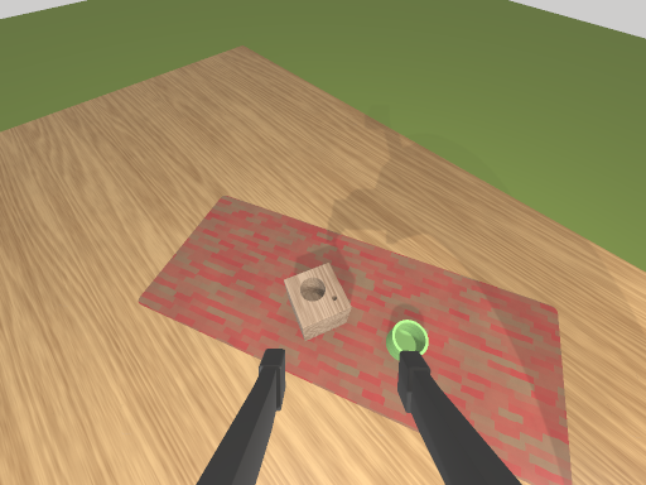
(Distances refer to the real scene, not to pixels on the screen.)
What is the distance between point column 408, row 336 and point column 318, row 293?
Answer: About 5.8 inches
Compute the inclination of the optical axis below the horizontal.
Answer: About 58 deg
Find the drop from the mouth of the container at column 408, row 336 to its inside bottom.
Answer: About 1.6 inches
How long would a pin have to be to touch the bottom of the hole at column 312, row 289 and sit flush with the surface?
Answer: About 2.3 inches
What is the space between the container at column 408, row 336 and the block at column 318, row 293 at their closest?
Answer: About 2.5 inches
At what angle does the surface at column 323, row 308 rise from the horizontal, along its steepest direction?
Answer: About 0 deg
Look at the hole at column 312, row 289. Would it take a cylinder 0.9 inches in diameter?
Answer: Yes
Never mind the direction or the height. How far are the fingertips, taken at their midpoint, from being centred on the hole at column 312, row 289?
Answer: About 4.6 inches
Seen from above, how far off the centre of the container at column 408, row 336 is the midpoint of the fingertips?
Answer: About 5.0 inches
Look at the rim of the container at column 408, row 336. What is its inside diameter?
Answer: About 1.6 inches
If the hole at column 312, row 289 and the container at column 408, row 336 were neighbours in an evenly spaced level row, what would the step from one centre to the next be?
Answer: About 5.6 inches
